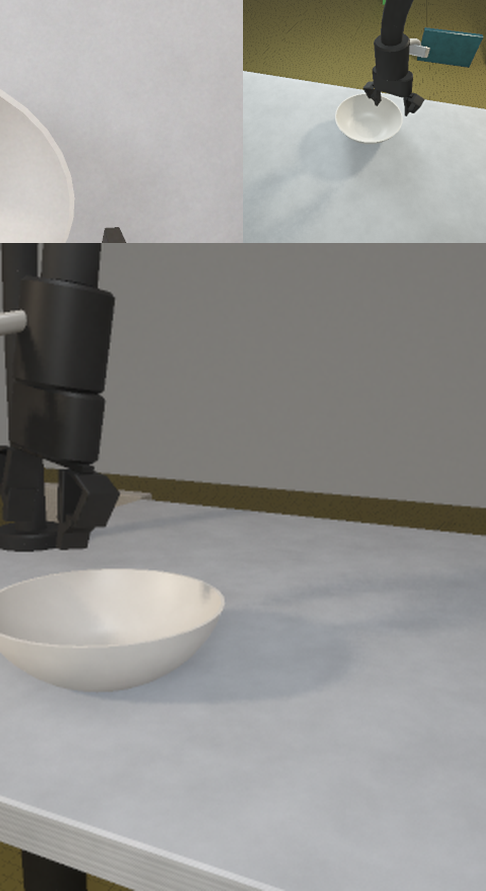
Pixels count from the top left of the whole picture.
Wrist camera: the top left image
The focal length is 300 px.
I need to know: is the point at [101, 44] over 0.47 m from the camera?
No.

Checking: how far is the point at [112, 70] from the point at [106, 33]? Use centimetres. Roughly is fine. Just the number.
3

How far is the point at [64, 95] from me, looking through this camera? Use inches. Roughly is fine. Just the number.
8

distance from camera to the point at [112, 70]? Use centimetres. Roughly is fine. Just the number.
21

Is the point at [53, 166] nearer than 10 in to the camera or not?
Yes.

